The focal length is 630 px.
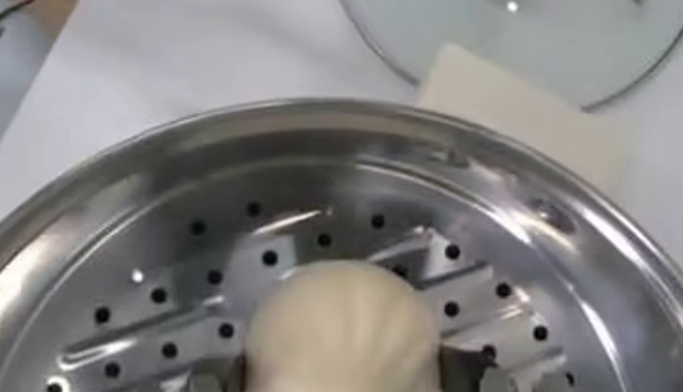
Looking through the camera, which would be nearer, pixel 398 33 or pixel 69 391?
pixel 69 391

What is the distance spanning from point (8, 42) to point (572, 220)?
957 mm

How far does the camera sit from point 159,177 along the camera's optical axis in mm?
241

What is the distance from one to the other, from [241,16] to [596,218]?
301mm

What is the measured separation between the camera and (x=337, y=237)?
0.865 ft

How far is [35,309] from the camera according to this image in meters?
0.236

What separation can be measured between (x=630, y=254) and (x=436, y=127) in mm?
80

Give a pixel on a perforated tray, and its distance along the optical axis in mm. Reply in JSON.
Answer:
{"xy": [99, 345], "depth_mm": 251}

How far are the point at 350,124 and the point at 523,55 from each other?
0.256 meters

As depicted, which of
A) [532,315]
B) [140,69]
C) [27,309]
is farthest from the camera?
[140,69]

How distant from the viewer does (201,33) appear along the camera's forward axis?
43.0 cm

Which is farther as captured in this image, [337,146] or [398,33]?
[398,33]

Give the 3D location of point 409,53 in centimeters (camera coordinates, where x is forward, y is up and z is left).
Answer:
(44.3, 9.9, -4.7)

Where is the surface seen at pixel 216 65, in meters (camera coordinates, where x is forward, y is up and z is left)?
(0.428, 0.089, 0.085)

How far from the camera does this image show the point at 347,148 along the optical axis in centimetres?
24.8

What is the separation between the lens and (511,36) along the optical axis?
45.2 centimetres

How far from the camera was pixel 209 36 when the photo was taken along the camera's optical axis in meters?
0.431

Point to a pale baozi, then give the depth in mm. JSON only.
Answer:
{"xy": [343, 336], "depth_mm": 229}

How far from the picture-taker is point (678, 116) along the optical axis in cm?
45.6
